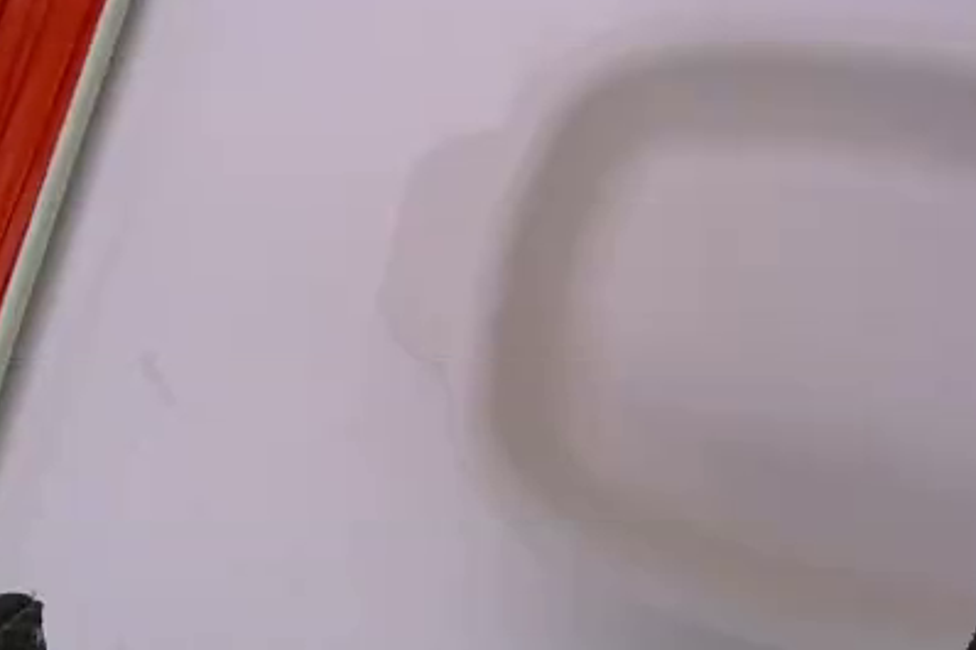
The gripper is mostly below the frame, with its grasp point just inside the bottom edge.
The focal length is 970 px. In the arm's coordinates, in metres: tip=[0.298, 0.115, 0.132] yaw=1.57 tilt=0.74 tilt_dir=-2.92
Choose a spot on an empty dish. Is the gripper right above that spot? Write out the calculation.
Empty dish: at (830, 354)
Spot straight below the gripper: (632, 591)
Offset right in the picture ≈ 0.052 m
Offset up in the picture ≈ 0.059 m
Picture right, in the arm's axes = (cos(yaw), sin(yaw)) = (cos(1.57), sin(1.57)) = (0.001, 1.000)
Picture up, in the arm's axes = (-sin(yaw), cos(yaw)) = (-1.000, 0.001)
Move = offset right · picture right + offset up · picture up = 0.052 · (0.001, 1.000) + 0.059 · (-1.000, 0.001) = (-0.059, 0.052) m
Goal = tip + move = (0.298, 0.115) + (-0.059, 0.052) = (0.239, 0.167) m
Length of the move = √((-0.059)² + 0.052²) = 0.079 m
Lined up (within 0.02 m)? 0.079 ≥ 0.02, so no
